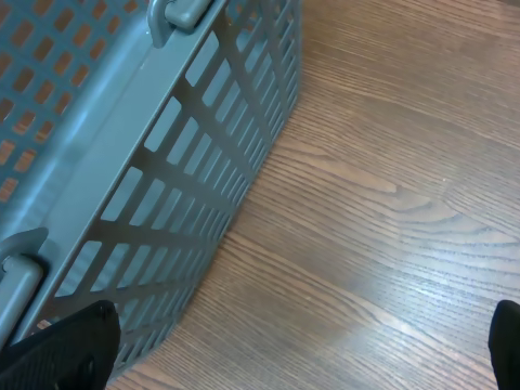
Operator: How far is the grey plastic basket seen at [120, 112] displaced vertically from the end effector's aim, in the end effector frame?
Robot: 4.3cm up
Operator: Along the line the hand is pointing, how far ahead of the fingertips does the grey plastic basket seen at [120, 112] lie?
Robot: around 6.0cm
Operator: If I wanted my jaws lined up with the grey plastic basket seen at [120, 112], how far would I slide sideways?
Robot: 6.6cm left
